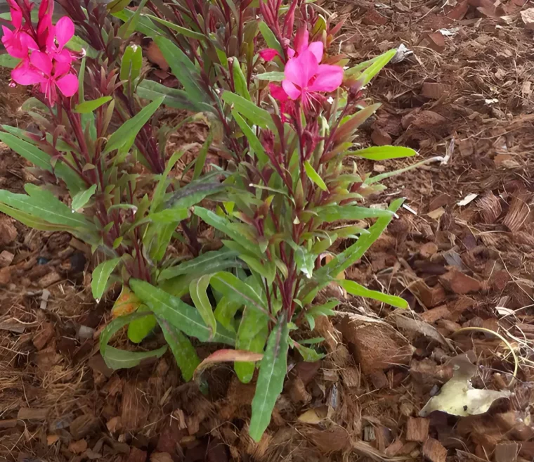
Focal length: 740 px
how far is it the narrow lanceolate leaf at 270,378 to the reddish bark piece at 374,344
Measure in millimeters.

99mm

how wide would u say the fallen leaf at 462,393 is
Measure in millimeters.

37mm

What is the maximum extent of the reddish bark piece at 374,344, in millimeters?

53mm

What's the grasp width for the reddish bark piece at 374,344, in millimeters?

36mm

